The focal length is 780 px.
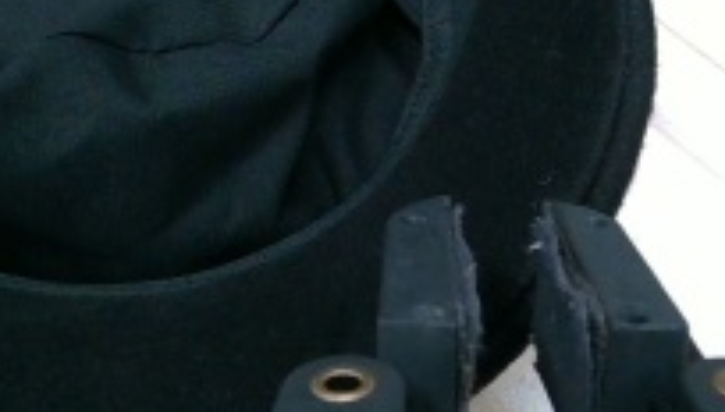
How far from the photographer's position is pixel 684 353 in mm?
72

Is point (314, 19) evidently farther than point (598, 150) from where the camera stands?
Yes

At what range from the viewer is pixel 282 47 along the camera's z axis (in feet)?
0.647

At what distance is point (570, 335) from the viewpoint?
0.083 meters

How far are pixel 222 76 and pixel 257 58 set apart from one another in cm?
1.0

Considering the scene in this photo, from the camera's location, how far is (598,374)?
0.076 metres

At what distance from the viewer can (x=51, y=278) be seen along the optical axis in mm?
187

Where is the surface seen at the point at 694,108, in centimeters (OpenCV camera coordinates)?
(9.4, -2.8, 21.0)

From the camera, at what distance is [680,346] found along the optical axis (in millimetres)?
72

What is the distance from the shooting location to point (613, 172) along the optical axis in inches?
5.62

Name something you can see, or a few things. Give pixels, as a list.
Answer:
- stiff brim [566, 40]

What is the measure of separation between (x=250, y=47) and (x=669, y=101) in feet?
0.381

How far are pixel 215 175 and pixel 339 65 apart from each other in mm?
45

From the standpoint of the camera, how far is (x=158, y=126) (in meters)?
0.181

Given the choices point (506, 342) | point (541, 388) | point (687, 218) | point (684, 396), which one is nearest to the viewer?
point (684, 396)

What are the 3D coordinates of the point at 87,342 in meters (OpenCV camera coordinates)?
(-0.052, 0.026, 0.152)

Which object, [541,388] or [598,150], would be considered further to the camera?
[541,388]

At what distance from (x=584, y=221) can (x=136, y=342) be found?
91 millimetres
